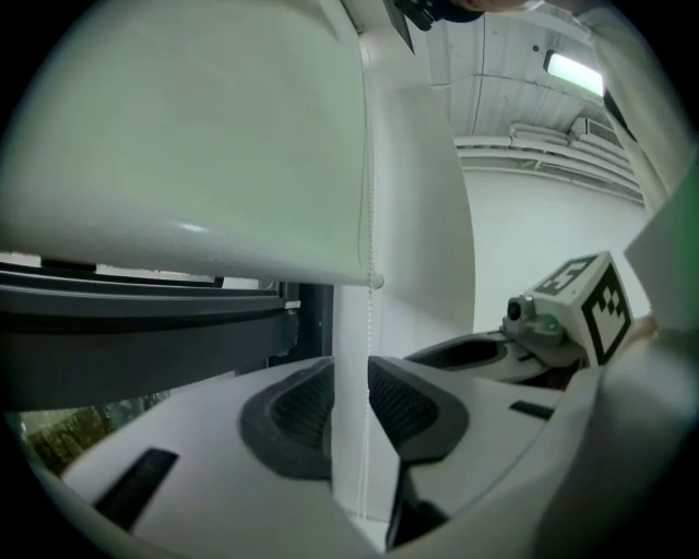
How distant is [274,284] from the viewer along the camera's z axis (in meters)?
0.248

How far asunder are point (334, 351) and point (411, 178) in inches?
13.42

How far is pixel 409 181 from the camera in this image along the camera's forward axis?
0.256m

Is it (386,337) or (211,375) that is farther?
(386,337)

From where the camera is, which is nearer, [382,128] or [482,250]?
[382,128]

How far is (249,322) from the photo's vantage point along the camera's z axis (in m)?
0.196

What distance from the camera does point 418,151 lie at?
24.8 cm

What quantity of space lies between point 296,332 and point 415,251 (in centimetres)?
24.6

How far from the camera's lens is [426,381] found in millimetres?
69

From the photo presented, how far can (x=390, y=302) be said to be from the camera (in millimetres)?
259

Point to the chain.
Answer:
[370,329]

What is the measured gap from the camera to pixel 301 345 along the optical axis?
27.6cm

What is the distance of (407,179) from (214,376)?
0.406 meters

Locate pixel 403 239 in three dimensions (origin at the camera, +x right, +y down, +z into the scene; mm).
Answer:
(87, -62, 256)

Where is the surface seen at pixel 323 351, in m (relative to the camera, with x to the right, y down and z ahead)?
(-0.045, 0.125, 0.266)

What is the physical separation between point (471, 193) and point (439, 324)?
2.010 m

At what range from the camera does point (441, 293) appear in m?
0.228

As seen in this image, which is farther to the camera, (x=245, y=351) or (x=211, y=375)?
(x=245, y=351)
